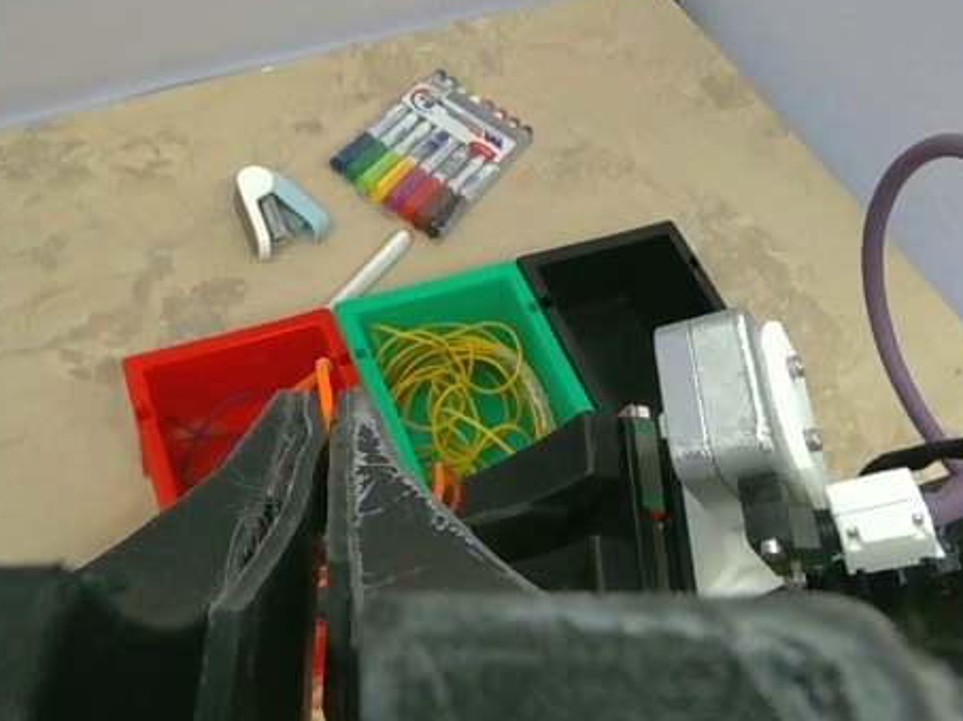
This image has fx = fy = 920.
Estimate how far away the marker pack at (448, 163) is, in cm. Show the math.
Physical span ≈ 9.9 cm
Opposite edges: (390, 111), (483, 195)
Apparent span = √((483 − 390)² + (195 − 111)²) = 125 px
Distance from the camera = focal length × physical span ÷ apparent span = 920 × 9.9 ÷ 125 = 72.9 cm
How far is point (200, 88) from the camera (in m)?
0.707
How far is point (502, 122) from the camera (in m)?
0.723
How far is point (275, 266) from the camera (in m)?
0.627
